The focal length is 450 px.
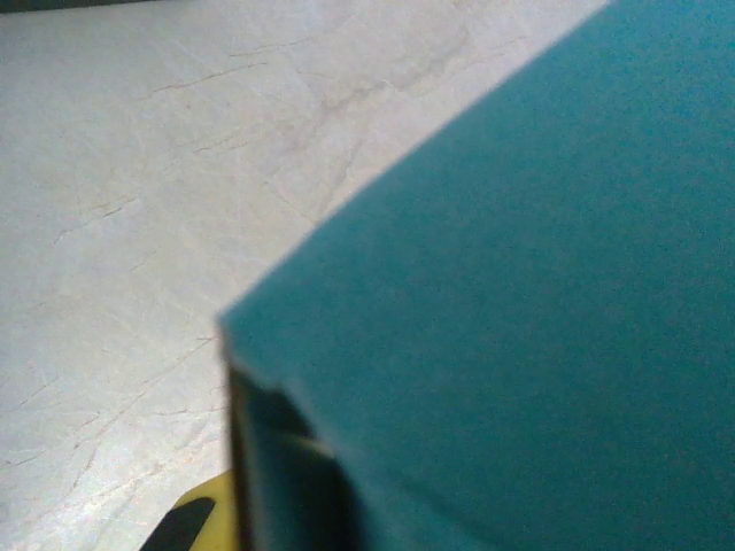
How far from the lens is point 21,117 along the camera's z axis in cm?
18.5

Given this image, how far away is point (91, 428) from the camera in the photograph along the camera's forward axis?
21.2cm

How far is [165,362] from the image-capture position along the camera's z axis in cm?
23.0

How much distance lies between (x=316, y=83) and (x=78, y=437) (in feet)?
0.743

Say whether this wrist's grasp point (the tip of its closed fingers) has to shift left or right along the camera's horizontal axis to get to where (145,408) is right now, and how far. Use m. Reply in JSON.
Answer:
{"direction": "left", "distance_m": 0.110}

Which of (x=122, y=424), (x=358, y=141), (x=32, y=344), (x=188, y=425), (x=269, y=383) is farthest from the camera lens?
(x=358, y=141)

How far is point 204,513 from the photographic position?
61mm

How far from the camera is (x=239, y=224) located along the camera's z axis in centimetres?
24.8

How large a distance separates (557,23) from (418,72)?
201mm

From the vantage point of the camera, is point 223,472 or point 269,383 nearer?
point 269,383

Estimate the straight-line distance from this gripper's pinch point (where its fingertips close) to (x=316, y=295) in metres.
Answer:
0.097

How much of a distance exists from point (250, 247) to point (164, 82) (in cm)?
9.2

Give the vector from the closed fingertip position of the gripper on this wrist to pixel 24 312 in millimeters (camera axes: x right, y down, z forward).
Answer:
(-146, -20, 99)

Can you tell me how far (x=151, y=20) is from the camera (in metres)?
0.211

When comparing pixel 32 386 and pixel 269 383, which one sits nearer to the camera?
pixel 269 383

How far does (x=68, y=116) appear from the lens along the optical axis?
0.195 meters

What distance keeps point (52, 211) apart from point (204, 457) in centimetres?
14.7

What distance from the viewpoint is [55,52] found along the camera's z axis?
0.624ft

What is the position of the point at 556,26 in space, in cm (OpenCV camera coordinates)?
(18.4, -23.5, 42.0)

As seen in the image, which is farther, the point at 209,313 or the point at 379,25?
the point at 379,25

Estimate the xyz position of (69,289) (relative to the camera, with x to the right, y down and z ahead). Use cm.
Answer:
(-13.1, 0.6, 20.1)

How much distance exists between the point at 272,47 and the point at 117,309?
0.533 ft

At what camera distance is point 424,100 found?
32.4cm

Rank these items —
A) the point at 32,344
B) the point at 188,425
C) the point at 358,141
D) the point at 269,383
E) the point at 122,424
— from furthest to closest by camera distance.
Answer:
the point at 358,141, the point at 188,425, the point at 122,424, the point at 32,344, the point at 269,383

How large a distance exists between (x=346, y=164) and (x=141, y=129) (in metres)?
0.121

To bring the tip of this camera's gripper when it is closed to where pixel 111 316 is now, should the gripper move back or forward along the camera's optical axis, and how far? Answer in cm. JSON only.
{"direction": "forward", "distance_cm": 12.0}

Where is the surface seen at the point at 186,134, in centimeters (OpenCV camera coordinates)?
(-8.8, -7.2, 22.6)
